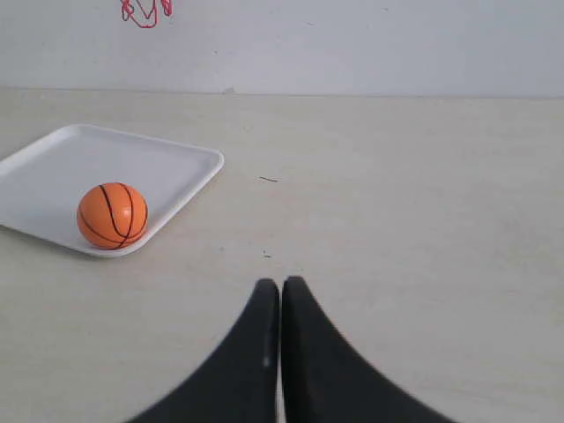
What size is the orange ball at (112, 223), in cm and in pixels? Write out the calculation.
Physical size ≈ 5.8 cm
Edge pixels: (112, 183), (112, 249)
Size in the image = 249 − 183 = 66 px
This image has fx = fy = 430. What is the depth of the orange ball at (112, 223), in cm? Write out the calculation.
Distance from the camera = focal length × physical size / size in the image = 430 × 5.8 / 66 = 37.8 cm
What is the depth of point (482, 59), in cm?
59.6
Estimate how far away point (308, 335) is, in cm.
8.6
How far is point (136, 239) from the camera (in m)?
0.397
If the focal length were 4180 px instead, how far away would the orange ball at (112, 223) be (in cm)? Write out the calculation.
Distance from the camera = focal length × physical size / size in the image = 4180 × 5.8 / 66 = 367.3 cm
